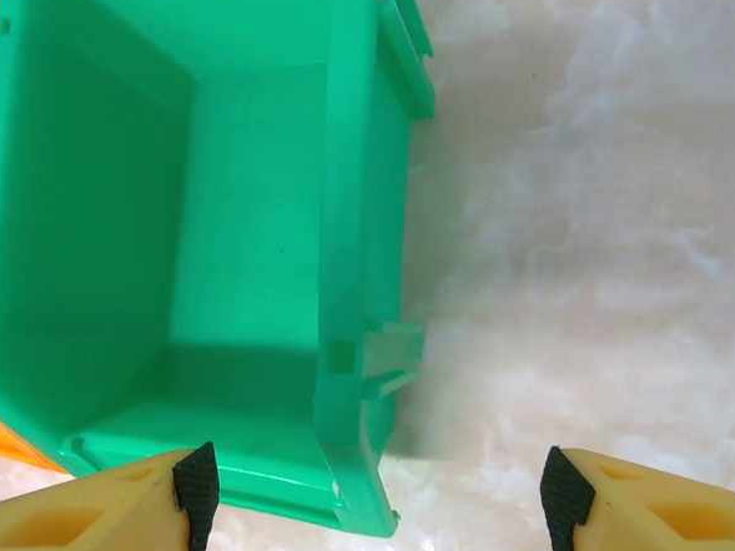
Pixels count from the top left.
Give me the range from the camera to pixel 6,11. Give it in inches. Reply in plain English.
From the viewpoint of this photo, pixel 6,11 is 5.9 inches away.
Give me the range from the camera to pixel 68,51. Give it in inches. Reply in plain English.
From the viewpoint of this photo, pixel 68,51 is 6.3 inches away.
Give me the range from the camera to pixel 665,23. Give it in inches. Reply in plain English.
From the viewpoint of this photo, pixel 665,23 is 6.5 inches away.
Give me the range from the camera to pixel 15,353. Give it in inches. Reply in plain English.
From the viewpoint of this photo, pixel 15,353 is 5.6 inches away.
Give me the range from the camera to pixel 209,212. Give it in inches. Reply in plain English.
From the viewpoint of this photo, pixel 209,212 is 8.2 inches away.
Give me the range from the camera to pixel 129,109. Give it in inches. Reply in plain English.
From the viewpoint of this photo, pixel 129,109 is 7.2 inches away.
